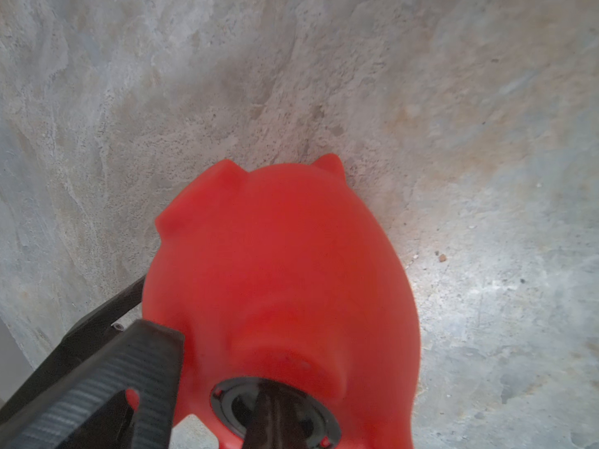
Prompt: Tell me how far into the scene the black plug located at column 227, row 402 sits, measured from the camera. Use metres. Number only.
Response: 0.086

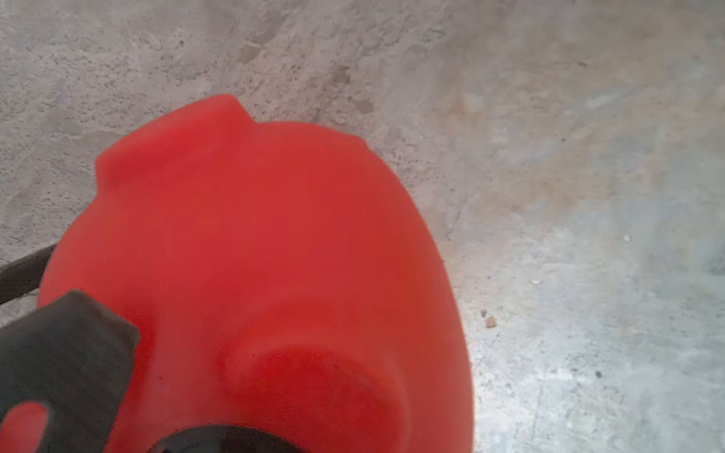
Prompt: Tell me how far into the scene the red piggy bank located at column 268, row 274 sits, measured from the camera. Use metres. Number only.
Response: 0.079

